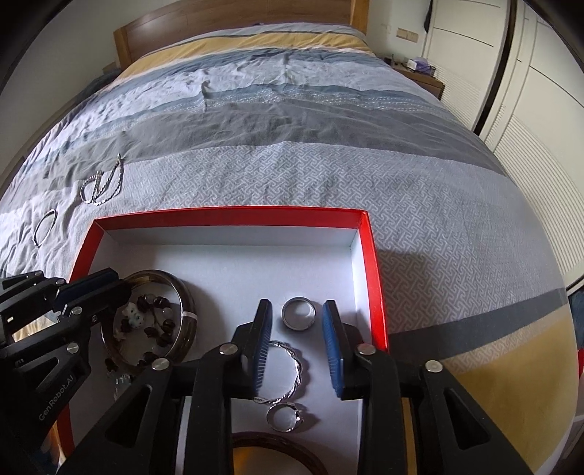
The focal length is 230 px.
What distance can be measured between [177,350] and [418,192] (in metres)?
0.22

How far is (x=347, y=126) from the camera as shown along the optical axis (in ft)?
0.78

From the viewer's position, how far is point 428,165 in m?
0.20

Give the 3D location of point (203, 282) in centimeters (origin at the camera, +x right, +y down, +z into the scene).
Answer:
(-6.2, 2.2, 13.9)

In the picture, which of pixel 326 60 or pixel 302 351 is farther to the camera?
pixel 326 60

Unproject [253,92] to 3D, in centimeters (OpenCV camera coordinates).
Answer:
(-7.9, -27.9, 32.6)

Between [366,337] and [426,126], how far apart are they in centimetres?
32.3

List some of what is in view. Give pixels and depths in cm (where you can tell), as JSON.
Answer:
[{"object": "silver ring", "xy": [298, 313]}, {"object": "small ring", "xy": [287, 418]}, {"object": "nightstand", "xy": [418, 77], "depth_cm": 94.4}, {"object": "white floor", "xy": [243, 271], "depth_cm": 14.3}, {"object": "beaded bracelet", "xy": [153, 322]}, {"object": "dark brown bangle", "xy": [183, 292]}]

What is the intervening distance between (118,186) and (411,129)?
1.272 ft

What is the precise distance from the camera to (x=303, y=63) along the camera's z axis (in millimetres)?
493

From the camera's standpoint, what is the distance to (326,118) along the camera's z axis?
0.25 m

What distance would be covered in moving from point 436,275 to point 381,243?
0.05 meters

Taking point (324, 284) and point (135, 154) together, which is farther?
point (135, 154)

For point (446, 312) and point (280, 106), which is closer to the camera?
point (446, 312)

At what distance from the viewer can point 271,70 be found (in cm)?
42.8

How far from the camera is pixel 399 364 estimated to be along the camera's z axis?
6.8 cm

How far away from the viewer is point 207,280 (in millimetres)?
140

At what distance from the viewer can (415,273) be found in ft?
0.46
